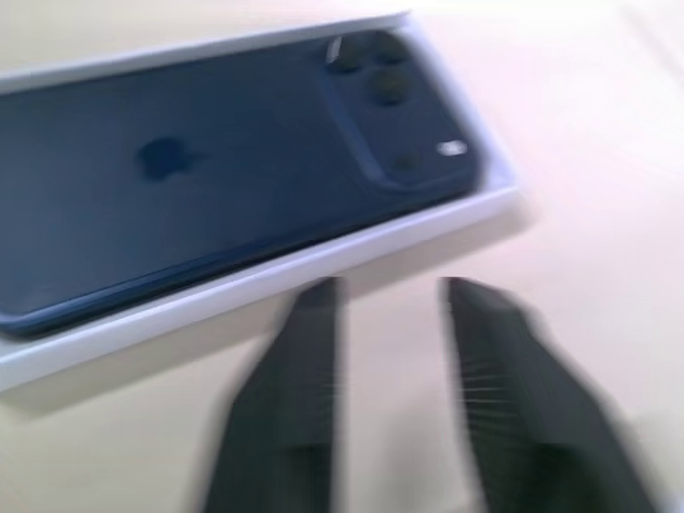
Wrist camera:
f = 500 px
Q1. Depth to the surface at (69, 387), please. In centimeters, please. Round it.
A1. 13 cm

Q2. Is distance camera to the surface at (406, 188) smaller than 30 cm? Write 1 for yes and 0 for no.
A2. 1

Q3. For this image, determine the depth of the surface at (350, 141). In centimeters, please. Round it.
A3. 16 cm

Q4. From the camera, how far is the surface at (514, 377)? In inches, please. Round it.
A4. 3 in

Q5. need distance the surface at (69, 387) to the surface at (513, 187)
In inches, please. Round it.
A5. 6 in

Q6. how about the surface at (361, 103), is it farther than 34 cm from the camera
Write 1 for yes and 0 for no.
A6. 0

